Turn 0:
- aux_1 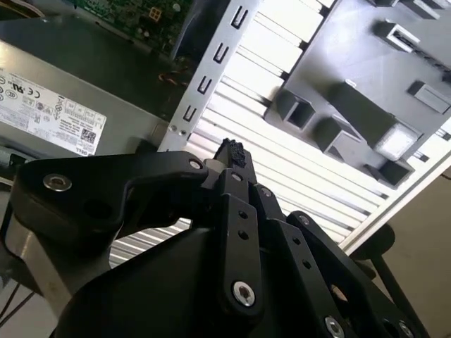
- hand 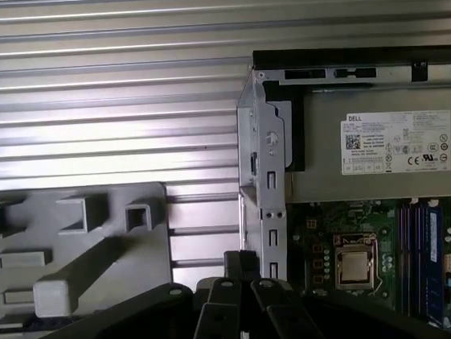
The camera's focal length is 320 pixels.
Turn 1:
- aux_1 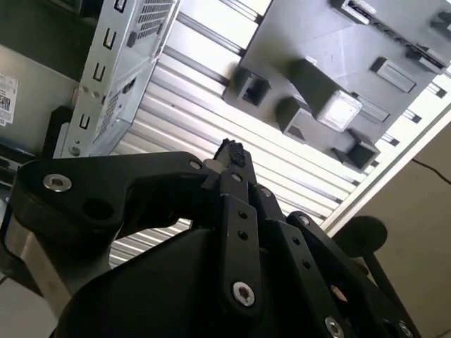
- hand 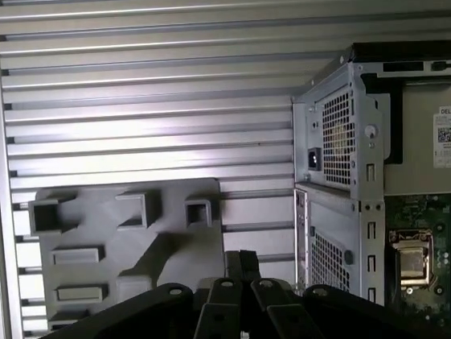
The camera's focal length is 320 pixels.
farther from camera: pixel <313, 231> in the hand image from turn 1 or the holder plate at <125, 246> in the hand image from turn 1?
Comparing pixel <313, 231> in the hand image from turn 1 with the holder plate at <125, 246> in the hand image from turn 1, the object at greater depth is the holder plate at <125, 246> in the hand image from turn 1.
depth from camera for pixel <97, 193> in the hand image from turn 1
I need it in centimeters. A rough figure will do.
The camera sees pixel <97, 193> in the hand image from turn 1 at a depth of 37 cm.
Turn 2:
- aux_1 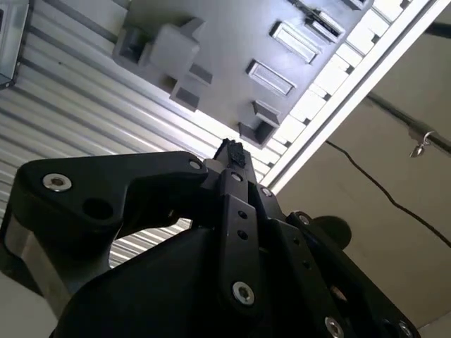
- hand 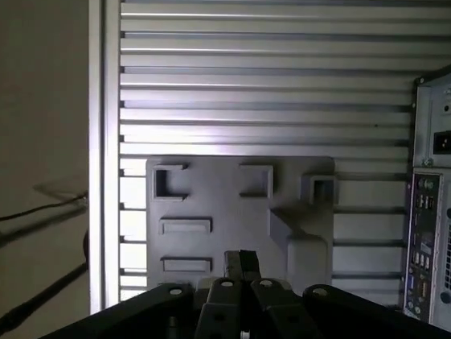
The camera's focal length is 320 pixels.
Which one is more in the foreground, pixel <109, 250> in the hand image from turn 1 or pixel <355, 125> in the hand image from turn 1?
From the camera's viewpoint, the closer of pixel <109, 250> in the hand image from turn 1 and pixel <355, 125> in the hand image from turn 1 is pixel <355, 125> in the hand image from turn 1.
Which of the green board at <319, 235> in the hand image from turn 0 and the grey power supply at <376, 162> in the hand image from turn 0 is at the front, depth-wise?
The green board at <319, 235> in the hand image from turn 0 and the grey power supply at <376, 162> in the hand image from turn 0 differ in depth, and the closer of them is the grey power supply.
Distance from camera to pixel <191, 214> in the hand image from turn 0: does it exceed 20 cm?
yes
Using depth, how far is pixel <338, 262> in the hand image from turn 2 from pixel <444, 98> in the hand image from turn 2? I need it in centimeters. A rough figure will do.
Measured point to point, pixel <338, 262> in the hand image from turn 2 and pixel <444, 98> in the hand image from turn 2 are 21 cm apart.
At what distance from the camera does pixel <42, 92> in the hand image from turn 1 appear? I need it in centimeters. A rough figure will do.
As far as I can tell, pixel <42, 92> in the hand image from turn 1 is 37 cm from the camera.
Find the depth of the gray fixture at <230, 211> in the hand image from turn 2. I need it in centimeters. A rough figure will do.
The distance from the camera to the gray fixture at <230, 211> in the hand image from turn 2 is 37 cm.
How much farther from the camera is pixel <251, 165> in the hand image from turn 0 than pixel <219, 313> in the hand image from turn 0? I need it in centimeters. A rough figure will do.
Seen from the camera, pixel <251, 165> in the hand image from turn 0 lies further off than pixel <219, 313> in the hand image from turn 0 by about 26 cm.
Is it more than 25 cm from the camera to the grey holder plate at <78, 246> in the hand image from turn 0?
yes
